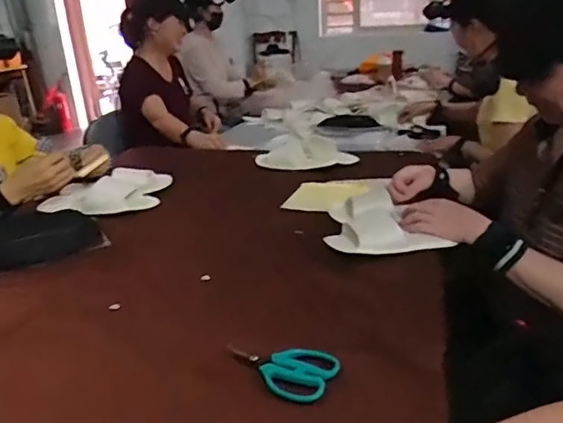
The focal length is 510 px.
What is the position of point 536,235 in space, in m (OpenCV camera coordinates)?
(0.480, 0.046, 0.955)

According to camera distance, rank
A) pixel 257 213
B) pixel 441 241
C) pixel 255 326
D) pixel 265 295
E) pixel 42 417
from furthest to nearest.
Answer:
pixel 257 213, pixel 441 241, pixel 265 295, pixel 255 326, pixel 42 417

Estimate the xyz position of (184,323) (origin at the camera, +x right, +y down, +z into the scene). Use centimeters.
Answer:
(-13.5, 15.7, 70.7)

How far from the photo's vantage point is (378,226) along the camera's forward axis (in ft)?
2.797

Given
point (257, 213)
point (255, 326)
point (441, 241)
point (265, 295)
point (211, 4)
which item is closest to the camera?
point (255, 326)

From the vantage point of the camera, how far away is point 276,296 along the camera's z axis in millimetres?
761

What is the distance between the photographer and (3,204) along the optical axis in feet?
3.357

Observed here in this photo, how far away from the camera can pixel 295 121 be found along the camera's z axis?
224.0 cm

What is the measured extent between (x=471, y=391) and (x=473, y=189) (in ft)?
1.506

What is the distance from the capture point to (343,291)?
0.735 metres

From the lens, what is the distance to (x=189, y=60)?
2584 millimetres

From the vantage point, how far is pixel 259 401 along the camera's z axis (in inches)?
22.17

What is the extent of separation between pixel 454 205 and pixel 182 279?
1.583 feet

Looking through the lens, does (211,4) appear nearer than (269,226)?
No

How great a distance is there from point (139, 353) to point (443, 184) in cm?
72.3

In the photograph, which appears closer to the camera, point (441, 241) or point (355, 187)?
point (441, 241)

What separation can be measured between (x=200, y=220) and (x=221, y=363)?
0.506m

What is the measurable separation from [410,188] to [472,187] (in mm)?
265

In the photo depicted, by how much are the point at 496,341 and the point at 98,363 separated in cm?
69.1

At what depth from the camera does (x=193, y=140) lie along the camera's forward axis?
5.896 ft

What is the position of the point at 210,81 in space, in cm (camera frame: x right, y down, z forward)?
(-35.8, -65.5, 255.0)

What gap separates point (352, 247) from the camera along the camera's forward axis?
2.828ft

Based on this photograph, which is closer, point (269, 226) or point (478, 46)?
point (269, 226)
